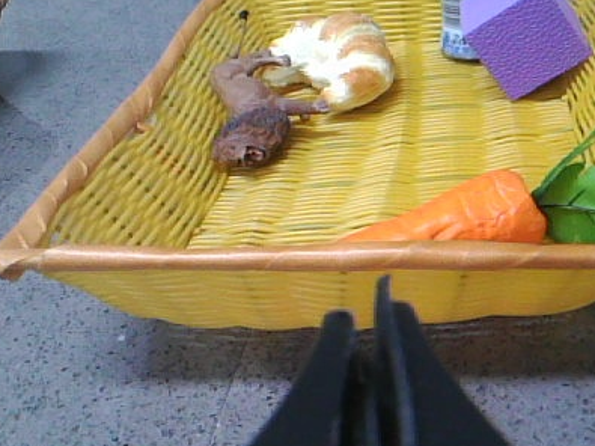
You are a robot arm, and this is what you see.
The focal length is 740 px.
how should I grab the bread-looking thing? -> Close gently around its middle, since it may be soft and could squash.
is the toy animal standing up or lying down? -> It's lying on its side.
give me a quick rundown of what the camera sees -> A yellow woven basket with a brown rim sits on a speckled gray surface. Inside are a brown toy animal, a bread-like item, an orange carrot with green leaves, a purple block and part of a can-like object. Dark gripper fingers show at the bottom of the frame.
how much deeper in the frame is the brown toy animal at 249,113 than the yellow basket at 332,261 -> 17.8 centimetres
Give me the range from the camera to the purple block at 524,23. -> 44.2 centimetres
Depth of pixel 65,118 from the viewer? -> 56.8 centimetres
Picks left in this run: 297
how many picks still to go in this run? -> There are 297 picks left.
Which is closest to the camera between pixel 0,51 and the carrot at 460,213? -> the carrot at 460,213
